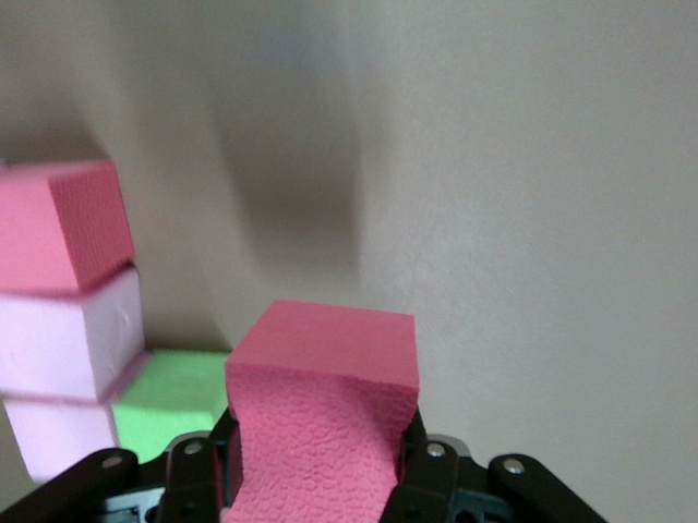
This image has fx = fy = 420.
**Question:** What's the depth to the surface at (350, 373)?
1: 123 millimetres 2: 58 millimetres
**Answer:** 1

**Question:** Depth reading at the surface at (317, 87)?
1: 236 millimetres 2: 444 millimetres
**Answer:** 1

**Question:** I'm trying to figure out if the surface at (536, 308) or the surface at (364, 108) is closer to the camera. Which?
1: the surface at (536, 308) 2: the surface at (364, 108)
**Answer:** 2

**Question:** depth of the surface at (159, 104)
1: 242 millimetres 2: 94 millimetres 3: 58 millimetres 4: 150 millimetres
**Answer:** 1

